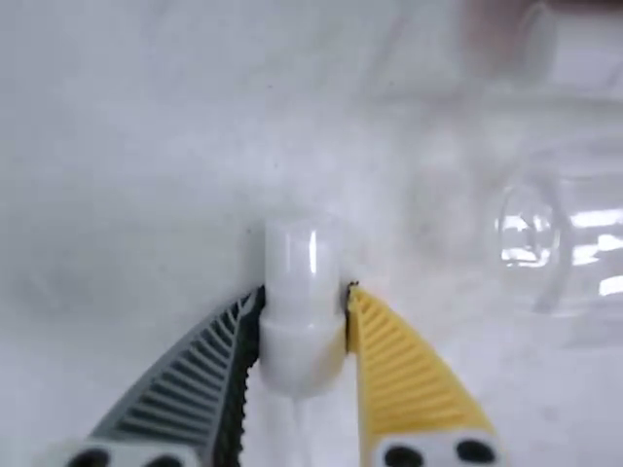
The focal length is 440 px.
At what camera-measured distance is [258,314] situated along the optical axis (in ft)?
0.39

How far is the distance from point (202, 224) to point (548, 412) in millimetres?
127

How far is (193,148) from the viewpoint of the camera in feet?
0.40

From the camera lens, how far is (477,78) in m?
0.11

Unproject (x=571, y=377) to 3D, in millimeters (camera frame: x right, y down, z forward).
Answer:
(82, 46, 140)

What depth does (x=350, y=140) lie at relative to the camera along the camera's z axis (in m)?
0.12

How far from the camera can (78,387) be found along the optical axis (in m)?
0.15

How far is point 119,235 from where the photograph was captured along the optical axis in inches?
5.14

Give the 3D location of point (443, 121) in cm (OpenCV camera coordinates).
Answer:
(3.5, -3.0, 11.8)

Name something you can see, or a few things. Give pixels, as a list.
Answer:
- clear bottle [549,243]

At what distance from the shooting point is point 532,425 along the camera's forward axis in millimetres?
145

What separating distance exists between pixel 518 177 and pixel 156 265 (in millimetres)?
108

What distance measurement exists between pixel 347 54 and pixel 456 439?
93mm

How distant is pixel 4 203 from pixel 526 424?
0.18 m

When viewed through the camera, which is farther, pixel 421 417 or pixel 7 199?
pixel 7 199

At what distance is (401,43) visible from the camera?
0.372ft

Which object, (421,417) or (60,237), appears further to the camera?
(60,237)

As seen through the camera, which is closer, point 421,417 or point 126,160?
point 421,417
